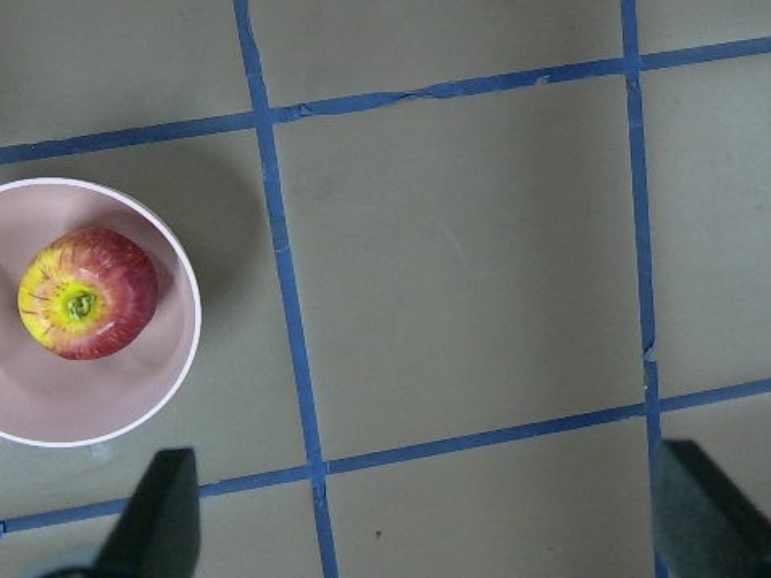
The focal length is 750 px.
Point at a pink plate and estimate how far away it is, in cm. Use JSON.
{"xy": [29, 396], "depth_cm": 43.0}
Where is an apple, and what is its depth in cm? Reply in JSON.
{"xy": [87, 294], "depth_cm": 40.3}
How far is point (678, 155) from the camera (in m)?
0.488
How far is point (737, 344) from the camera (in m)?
0.518
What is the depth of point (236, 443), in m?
0.490
